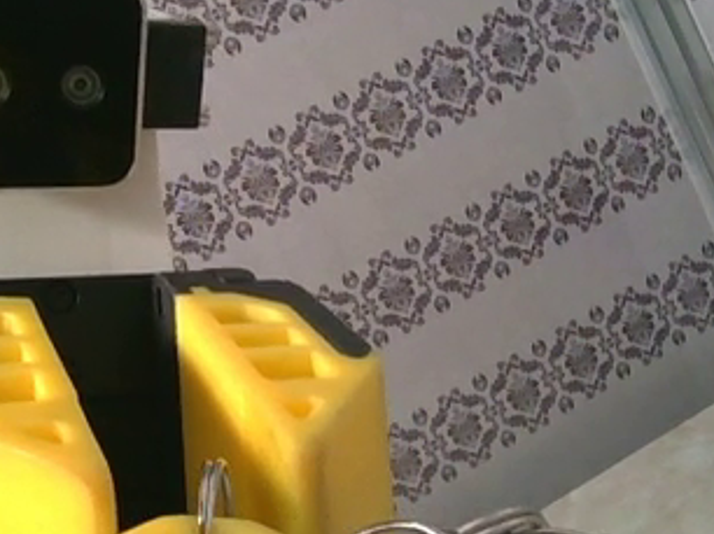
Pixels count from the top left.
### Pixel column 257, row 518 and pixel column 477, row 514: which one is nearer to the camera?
pixel column 257, row 518

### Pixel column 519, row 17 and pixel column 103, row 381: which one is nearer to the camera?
pixel column 103, row 381

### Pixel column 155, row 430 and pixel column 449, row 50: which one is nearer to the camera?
pixel column 155, row 430

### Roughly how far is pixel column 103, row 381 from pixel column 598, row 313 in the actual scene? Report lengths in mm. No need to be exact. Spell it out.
seven hundred fourteen millimetres

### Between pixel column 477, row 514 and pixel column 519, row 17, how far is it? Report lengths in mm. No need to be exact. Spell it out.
four hundred twenty-four millimetres

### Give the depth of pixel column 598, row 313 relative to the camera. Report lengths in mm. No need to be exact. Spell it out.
eight hundred forty-three millimetres

